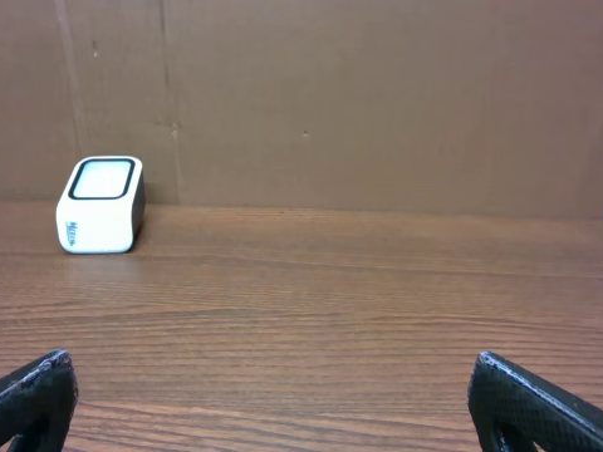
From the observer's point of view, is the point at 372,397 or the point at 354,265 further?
the point at 354,265

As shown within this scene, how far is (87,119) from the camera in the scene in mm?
575

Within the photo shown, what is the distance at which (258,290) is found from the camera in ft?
1.423

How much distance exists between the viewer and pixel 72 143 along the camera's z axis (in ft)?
1.934

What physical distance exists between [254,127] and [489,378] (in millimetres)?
533

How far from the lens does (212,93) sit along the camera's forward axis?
1.843 ft

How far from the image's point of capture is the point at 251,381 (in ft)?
1.057

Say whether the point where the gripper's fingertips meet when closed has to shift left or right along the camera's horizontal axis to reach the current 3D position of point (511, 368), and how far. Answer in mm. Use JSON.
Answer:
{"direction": "right", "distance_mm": 50}

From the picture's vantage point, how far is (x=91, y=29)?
0.523 meters

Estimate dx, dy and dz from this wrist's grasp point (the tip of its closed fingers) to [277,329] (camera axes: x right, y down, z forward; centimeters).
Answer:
(-1.6, 6.2, 28.4)

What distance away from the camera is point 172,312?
393mm

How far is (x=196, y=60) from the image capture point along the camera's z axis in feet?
1.781

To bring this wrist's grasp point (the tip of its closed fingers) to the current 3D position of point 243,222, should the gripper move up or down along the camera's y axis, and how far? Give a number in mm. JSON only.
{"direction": "up", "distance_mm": 39}

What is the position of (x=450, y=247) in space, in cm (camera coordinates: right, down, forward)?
(19.1, 2.8, 54.0)

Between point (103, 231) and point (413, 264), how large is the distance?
0.374 metres

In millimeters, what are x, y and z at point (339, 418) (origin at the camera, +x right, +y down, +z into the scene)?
(27, 139, 295)

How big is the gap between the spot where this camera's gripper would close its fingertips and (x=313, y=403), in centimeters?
23.4

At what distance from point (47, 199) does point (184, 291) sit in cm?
37.1

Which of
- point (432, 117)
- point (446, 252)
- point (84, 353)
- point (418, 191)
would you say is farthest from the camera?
point (418, 191)

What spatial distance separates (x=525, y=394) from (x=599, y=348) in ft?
1.260

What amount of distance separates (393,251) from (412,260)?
2.7 centimetres

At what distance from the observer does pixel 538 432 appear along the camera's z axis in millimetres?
75

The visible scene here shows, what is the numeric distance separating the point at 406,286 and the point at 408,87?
27.8 cm

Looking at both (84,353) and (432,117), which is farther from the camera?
(432,117)

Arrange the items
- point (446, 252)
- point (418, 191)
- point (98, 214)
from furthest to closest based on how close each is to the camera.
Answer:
point (418, 191), point (446, 252), point (98, 214)

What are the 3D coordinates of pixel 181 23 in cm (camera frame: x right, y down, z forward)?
(-15.8, -26.8, 52.3)
